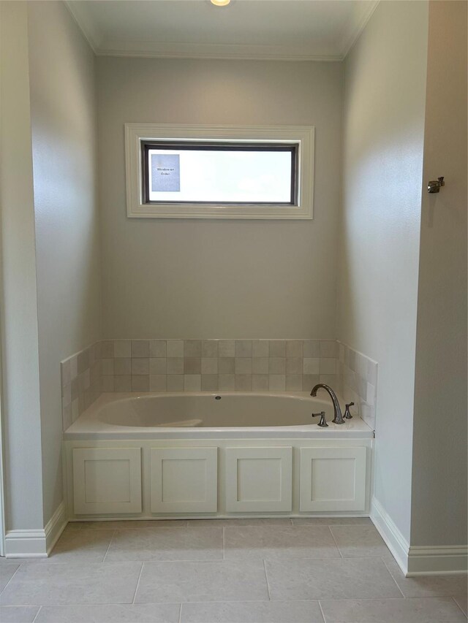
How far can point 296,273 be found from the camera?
10.5 feet

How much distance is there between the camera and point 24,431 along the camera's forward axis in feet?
6.86

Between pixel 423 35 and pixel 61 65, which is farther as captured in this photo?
pixel 61 65

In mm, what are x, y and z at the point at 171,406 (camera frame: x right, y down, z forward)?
(-446, 678, 3158)

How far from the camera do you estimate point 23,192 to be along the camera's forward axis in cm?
201

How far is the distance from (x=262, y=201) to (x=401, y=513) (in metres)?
2.15

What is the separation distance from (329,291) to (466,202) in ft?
4.59

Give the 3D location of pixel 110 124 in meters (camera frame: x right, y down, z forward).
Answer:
(-0.84, -1.28, 3.03)

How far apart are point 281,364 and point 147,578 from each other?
1.66 m

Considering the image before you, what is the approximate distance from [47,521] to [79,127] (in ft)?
7.20

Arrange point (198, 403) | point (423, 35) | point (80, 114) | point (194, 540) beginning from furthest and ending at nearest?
point (198, 403), point (80, 114), point (194, 540), point (423, 35)

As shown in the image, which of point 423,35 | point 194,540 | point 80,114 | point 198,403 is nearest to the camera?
point 423,35

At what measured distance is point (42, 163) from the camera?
212cm

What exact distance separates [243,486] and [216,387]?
35.5 inches

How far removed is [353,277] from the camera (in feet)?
9.32

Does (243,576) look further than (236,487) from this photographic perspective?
No

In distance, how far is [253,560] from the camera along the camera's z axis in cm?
210

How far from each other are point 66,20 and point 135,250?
1384 millimetres

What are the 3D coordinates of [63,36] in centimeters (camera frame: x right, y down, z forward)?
(-92, -148, 239)

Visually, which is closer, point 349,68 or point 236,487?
point 236,487

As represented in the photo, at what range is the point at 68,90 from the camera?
2471 mm

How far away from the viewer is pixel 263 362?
323 cm

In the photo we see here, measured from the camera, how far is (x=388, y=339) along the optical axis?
7.34ft
